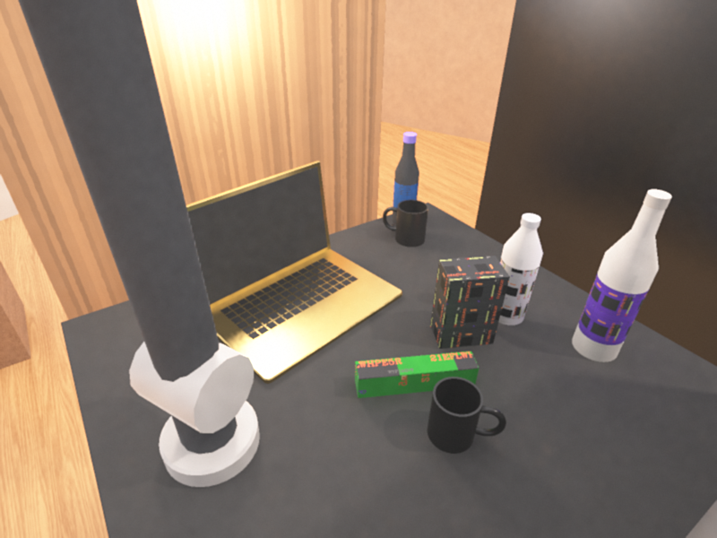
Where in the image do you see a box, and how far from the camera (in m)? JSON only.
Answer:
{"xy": [468, 300], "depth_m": 0.756}

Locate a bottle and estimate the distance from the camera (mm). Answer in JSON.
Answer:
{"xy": [521, 269], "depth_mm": 795}

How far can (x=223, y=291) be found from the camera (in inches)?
34.92

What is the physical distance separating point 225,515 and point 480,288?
49.1cm

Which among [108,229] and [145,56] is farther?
[108,229]

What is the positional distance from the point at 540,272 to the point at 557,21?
587 mm

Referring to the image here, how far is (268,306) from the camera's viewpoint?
0.886 metres

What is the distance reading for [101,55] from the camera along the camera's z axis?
326 millimetres

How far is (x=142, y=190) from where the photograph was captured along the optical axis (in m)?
0.388

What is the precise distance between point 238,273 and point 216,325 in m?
0.116

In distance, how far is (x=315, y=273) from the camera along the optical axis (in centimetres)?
97.6

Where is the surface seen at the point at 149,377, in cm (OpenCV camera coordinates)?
(-24.5, 12.7, 53.4)

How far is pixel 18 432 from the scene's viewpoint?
1.468 meters

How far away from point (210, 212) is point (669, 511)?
81.4 centimetres

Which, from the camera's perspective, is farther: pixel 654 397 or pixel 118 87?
pixel 654 397

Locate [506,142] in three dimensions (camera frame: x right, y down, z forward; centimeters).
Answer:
(41.9, -35.8, 128.7)

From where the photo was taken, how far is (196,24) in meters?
0.970

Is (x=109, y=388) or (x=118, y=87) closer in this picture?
(x=118, y=87)

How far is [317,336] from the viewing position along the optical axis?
2.685 feet

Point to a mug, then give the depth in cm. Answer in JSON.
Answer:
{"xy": [409, 222], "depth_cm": 105.6}
